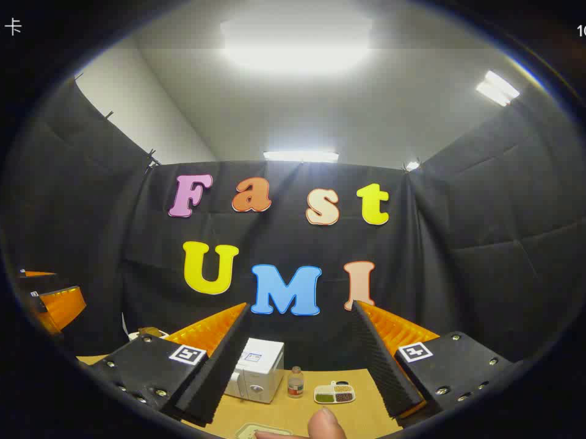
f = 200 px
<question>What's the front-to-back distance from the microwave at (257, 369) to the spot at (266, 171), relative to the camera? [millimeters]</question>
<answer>About 730 millimetres</answer>
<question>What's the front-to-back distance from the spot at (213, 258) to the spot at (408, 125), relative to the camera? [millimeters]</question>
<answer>About 1089 millimetres</answer>
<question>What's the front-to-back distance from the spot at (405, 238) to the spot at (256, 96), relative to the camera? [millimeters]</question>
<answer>About 947 millimetres</answer>
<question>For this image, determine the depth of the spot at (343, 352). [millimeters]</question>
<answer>About 702 millimetres</answer>
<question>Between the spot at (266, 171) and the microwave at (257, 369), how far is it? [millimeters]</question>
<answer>About 1107 millimetres</answer>
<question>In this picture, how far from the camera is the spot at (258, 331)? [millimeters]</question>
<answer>About 763 millimetres</answer>
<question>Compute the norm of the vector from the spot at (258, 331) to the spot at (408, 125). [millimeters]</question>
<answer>About 2931 millimetres</answer>
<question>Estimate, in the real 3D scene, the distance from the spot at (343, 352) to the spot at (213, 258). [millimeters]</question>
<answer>About 831 millimetres</answer>
